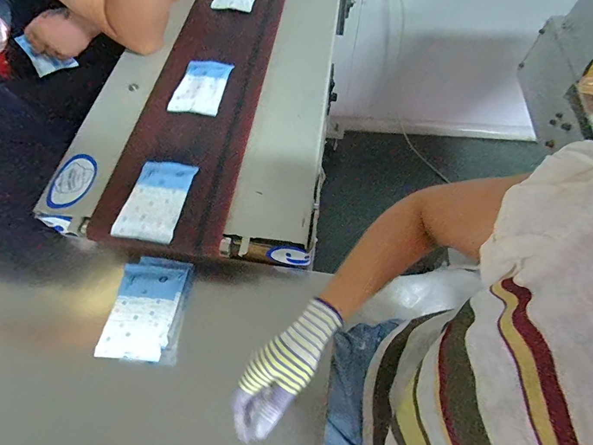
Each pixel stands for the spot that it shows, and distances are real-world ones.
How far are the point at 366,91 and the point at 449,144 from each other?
0.603 metres

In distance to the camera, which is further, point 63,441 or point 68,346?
point 68,346

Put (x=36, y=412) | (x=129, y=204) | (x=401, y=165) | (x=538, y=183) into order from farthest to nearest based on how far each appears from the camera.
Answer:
(x=401, y=165)
(x=36, y=412)
(x=129, y=204)
(x=538, y=183)

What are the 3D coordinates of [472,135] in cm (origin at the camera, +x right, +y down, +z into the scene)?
(90.2, -44.7, 173.4)

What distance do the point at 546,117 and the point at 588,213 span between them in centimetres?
75.8

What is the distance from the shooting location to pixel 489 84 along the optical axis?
1.402m

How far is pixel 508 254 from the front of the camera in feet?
0.814

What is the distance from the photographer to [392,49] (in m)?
1.321

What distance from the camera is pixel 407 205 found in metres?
0.437

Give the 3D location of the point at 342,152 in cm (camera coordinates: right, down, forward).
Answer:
(20.7, -31.8, 152.9)

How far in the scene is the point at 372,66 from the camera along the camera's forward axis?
142.8 centimetres

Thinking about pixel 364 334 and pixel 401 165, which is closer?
pixel 364 334

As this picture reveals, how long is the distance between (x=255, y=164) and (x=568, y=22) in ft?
2.592

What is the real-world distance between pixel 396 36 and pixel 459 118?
60.7 centimetres

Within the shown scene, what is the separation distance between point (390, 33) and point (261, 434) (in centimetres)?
132.7

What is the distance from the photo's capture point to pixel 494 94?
1453 millimetres

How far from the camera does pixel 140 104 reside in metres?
0.624

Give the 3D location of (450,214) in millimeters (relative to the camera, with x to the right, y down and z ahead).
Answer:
(166, -8, 364)

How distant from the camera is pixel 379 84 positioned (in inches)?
59.78

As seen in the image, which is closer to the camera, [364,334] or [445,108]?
[364,334]

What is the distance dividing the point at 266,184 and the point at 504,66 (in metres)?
1.262

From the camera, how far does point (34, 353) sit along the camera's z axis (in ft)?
2.775

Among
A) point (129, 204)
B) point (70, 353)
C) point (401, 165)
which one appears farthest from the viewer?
point (401, 165)
